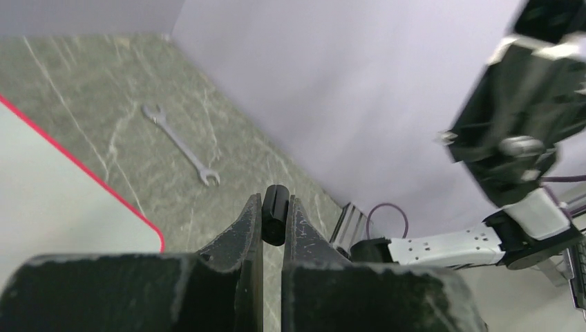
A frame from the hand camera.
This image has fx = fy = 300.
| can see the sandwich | false |
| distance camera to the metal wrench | 61 cm |
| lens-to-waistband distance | no waistband in view |
